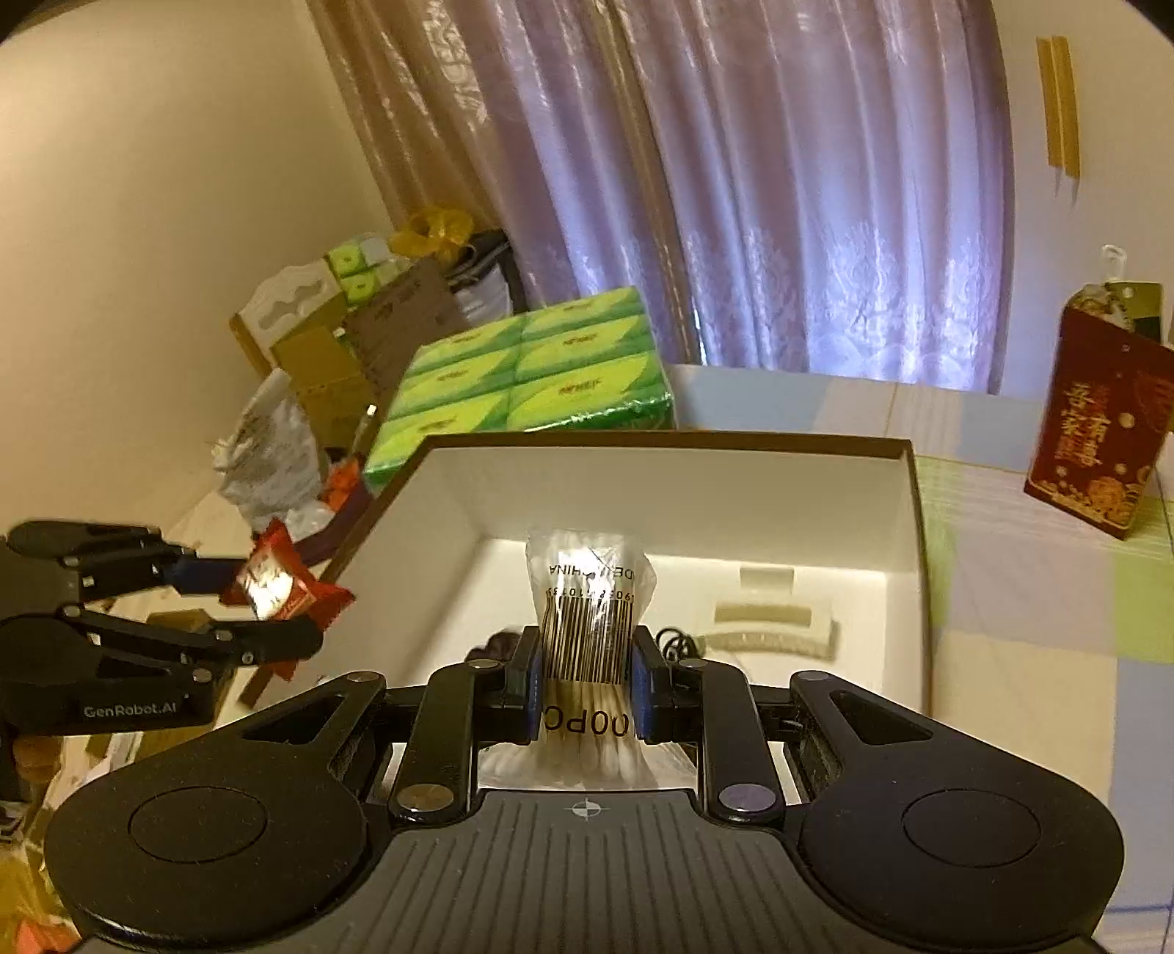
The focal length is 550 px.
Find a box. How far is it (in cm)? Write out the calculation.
Pixel: (625, 336)
Edges: (517, 363), (651, 330)
Size in pixels = √((651 − 517)² + (363 − 330)²) = 138 px
Real size ≈ 12.8 cm
Distance from the camera = focal length × real size / size in pixels = 550 × 12.8 / 138 = 51.0 cm
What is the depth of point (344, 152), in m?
1.469
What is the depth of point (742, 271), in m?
1.288
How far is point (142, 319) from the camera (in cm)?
108.8
